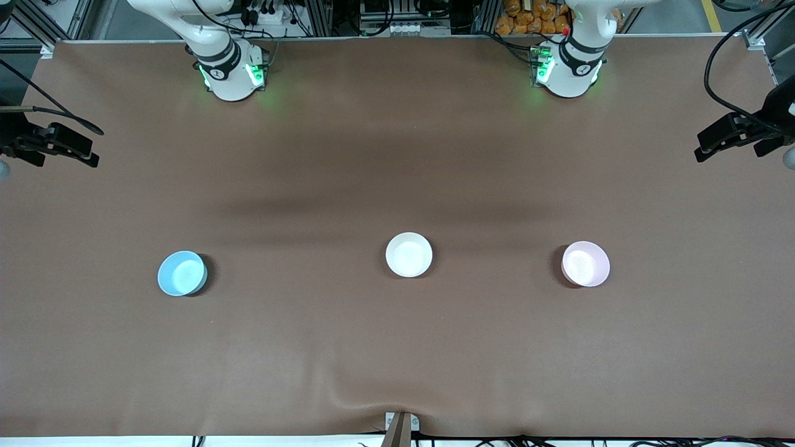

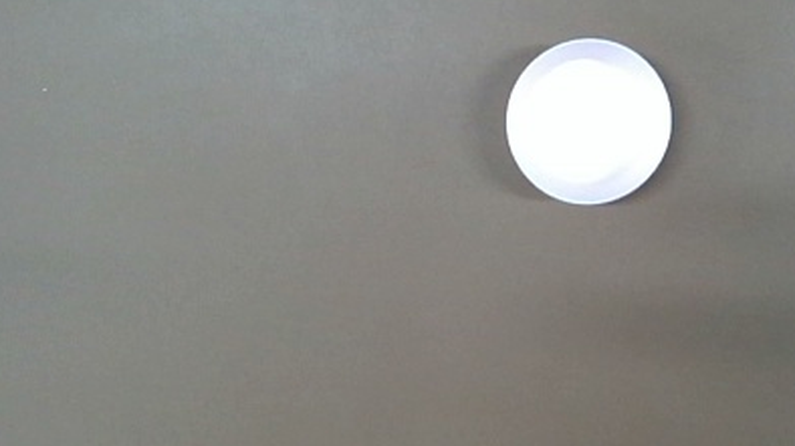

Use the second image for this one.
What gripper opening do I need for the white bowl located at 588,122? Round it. A gripper closing on the white bowl located at 588,122 needs an opening of about 12 centimetres.
